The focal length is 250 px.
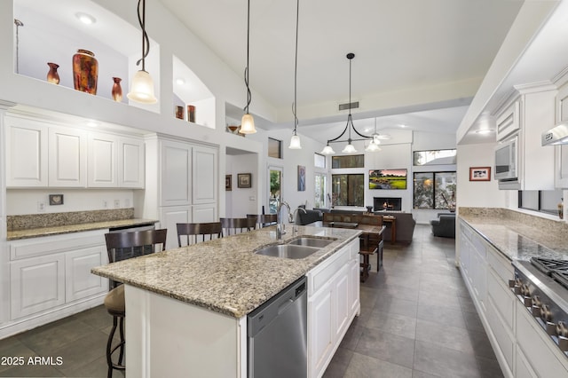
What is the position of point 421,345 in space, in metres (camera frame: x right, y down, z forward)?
(1.23, 1.41, 2.29)

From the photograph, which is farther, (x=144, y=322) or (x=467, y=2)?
(x=467, y=2)

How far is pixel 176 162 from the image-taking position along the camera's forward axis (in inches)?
152

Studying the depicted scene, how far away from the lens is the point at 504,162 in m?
2.49

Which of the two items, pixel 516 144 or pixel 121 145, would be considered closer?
pixel 516 144

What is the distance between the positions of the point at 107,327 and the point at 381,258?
4034mm

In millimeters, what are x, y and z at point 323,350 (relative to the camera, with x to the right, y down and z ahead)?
(281, 1153, 1812)

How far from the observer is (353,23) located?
342 centimetres

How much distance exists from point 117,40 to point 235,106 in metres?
2.05

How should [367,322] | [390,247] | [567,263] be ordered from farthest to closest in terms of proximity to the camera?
[390,247]
[367,322]
[567,263]

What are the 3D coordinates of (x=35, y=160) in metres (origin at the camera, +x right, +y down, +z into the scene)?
(-2.62, -0.30, 2.69)

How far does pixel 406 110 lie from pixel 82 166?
526cm

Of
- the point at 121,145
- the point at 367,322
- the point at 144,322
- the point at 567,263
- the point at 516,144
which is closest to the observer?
the point at 144,322

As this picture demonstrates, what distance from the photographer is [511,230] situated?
114 inches

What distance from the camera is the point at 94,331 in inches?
97.7

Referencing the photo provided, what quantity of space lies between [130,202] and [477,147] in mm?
5768

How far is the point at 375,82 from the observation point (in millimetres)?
4547

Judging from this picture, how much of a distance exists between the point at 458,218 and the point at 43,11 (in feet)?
21.6

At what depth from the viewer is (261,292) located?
44.9 inches

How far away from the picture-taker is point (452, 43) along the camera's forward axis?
3.49 m

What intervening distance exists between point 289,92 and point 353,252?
384 centimetres

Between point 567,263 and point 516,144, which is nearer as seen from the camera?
point 567,263

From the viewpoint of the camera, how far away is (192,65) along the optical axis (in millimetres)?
4098
